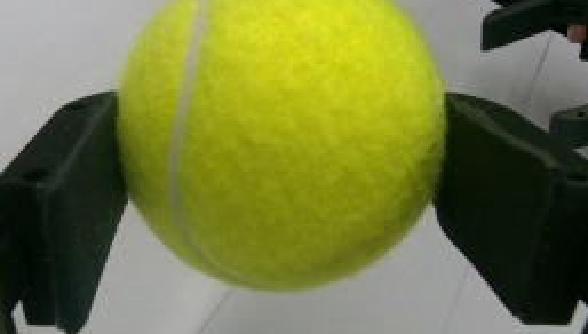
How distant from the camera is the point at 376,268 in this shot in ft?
0.817

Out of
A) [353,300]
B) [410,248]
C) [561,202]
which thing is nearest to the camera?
[561,202]

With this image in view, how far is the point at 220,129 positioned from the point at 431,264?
0.203 m

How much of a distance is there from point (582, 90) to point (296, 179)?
0.397 meters

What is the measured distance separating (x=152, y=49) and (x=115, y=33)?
0.745 ft

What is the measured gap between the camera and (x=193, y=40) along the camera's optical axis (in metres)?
0.086

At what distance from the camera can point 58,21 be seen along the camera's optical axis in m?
0.286

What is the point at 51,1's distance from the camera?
295 millimetres

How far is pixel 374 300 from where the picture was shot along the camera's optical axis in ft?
0.778

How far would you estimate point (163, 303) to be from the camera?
204 millimetres

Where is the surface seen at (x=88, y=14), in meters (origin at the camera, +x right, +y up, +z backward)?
(-0.128, 0.094, -0.297)

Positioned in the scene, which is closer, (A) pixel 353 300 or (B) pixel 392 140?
(B) pixel 392 140

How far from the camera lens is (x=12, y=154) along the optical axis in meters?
0.224

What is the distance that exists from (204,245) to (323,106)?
35 millimetres

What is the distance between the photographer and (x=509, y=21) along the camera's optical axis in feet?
1.032

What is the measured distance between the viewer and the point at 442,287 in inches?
10.01

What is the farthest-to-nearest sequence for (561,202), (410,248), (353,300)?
(410,248) > (353,300) > (561,202)

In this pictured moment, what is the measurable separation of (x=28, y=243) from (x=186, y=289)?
14.4cm

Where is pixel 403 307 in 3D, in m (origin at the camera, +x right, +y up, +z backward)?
(0.051, -0.067, -0.240)

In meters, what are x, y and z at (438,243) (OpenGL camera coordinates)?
(0.075, -0.041, -0.271)

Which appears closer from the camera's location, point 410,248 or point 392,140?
point 392,140

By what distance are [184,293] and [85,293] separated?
13.1 centimetres
